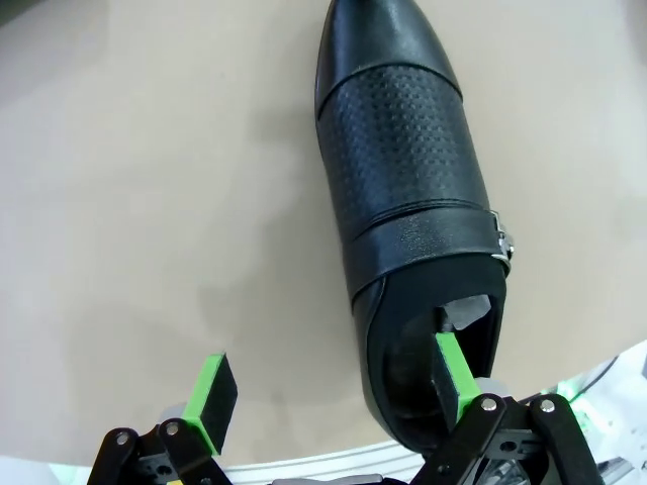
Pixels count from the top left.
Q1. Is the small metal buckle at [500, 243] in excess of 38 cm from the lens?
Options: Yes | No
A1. No

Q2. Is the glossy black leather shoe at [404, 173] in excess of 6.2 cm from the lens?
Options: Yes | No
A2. Yes

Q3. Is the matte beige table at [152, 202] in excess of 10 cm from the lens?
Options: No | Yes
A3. Yes

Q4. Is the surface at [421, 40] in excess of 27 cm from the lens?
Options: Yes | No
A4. No

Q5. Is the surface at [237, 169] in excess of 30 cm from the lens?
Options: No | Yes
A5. No

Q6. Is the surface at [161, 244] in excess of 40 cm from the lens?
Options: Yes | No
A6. No

